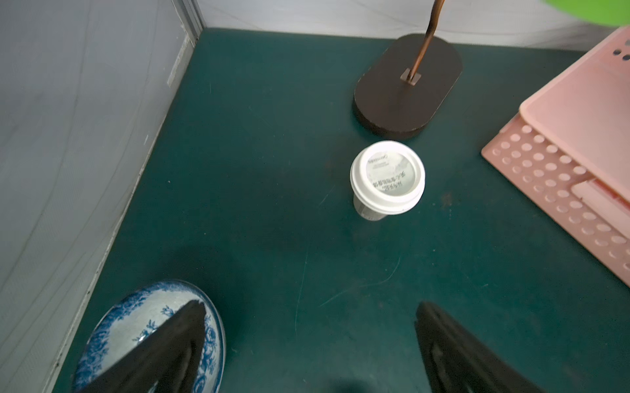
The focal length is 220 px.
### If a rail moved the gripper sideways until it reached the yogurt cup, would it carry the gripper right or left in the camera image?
Right.

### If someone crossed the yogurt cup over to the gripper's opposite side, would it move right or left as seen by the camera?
Left.

